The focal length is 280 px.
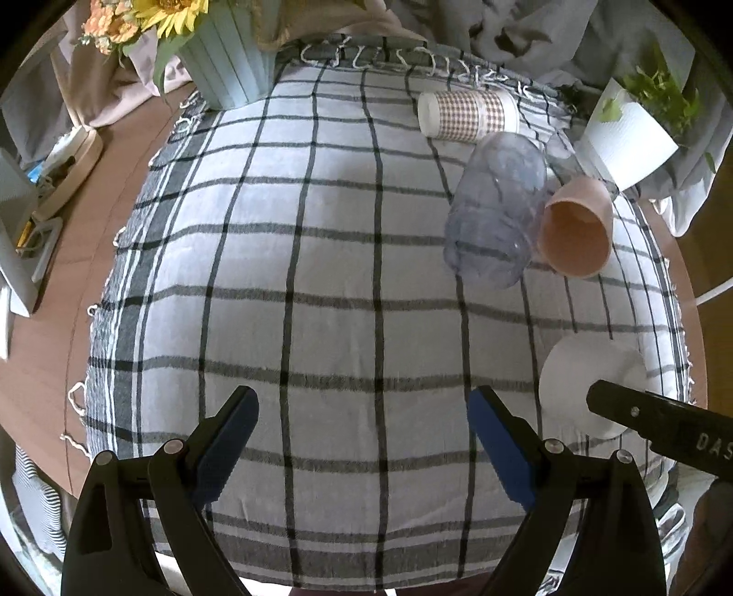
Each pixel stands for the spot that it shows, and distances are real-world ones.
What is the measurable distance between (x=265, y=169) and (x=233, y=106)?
0.153 meters

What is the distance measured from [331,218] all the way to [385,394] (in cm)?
13.4

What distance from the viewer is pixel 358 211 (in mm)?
212

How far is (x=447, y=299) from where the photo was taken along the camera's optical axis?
19.5 cm

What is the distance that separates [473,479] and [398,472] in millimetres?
54

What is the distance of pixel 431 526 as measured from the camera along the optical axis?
14.3 centimetres

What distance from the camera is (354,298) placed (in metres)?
0.190

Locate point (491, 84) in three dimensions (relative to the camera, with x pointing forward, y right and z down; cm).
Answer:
(30.6, 20.7, -36.3)

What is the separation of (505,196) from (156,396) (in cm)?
27.1

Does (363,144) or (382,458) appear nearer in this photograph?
(382,458)

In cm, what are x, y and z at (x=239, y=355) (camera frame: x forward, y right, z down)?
(17.1, -8.1, 2.9)

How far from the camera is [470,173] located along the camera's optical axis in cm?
17.4

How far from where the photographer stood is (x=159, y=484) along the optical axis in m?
0.048

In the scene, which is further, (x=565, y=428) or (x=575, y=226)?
(x=575, y=226)

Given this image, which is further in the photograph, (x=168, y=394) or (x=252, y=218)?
(x=252, y=218)

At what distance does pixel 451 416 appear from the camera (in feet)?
0.554

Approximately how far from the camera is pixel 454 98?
0.205 meters
